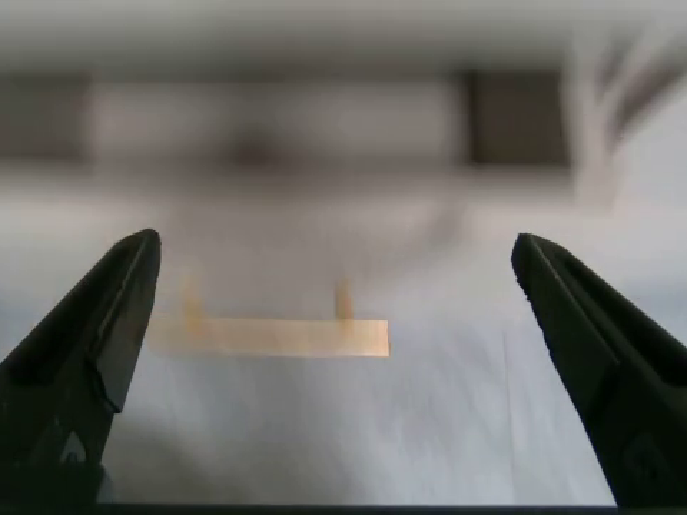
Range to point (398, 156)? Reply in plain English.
In this image, the depth of point (398, 156) is roughly 0.269 m.
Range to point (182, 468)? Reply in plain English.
In this image, the depth of point (182, 468) is roughly 0.311 m.
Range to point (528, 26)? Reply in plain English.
In this image, the depth of point (528, 26) is roughly 0.181 m.
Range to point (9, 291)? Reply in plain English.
In this image, the depth of point (9, 291) is roughly 0.273 m.
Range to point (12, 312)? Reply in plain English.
In this image, the depth of point (12, 312) is roughly 0.275 m.
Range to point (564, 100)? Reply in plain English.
In this image, the depth of point (564, 100) is roughly 0.226 m.
